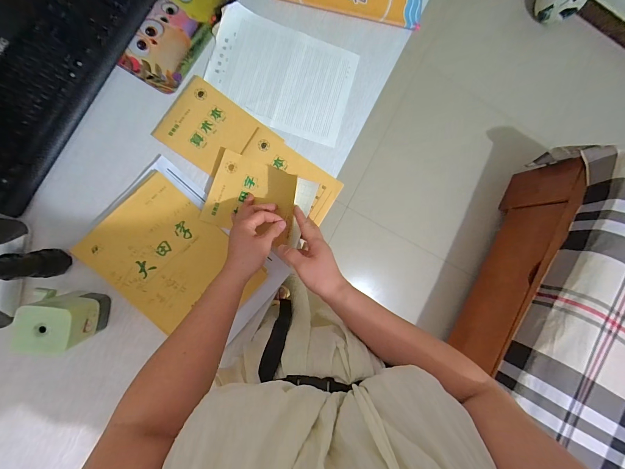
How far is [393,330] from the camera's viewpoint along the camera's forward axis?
1.155ft

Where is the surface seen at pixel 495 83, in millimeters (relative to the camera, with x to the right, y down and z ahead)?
(987, -814, 1539)

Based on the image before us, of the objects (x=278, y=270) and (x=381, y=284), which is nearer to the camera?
(x=278, y=270)

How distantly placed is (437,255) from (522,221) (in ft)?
1.241

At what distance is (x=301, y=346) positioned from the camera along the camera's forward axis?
382 mm

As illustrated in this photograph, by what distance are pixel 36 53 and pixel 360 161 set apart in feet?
3.481

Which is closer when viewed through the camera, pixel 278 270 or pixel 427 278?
pixel 278 270

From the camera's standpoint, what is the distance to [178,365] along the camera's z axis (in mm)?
316

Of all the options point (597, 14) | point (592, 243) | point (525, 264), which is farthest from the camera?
point (597, 14)

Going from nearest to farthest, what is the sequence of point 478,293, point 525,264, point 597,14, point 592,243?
point 592,243 < point 525,264 < point 478,293 < point 597,14

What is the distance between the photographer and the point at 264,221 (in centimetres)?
45.1

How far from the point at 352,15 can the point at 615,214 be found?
1002mm

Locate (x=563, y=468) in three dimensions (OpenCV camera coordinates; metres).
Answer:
(0.193, 0.180, 0.220)

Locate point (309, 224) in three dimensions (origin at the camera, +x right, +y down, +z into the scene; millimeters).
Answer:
(-4, -15, 437)

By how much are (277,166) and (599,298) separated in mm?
1072

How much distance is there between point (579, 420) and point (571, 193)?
76.9 centimetres

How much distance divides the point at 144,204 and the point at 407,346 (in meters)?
0.450

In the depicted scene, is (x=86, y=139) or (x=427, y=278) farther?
(x=427, y=278)

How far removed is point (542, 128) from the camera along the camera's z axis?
1.559m

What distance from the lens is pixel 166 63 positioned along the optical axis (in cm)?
49.0

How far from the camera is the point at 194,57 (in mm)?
497

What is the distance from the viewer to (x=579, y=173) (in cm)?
105.9

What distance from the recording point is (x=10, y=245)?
17.16 inches
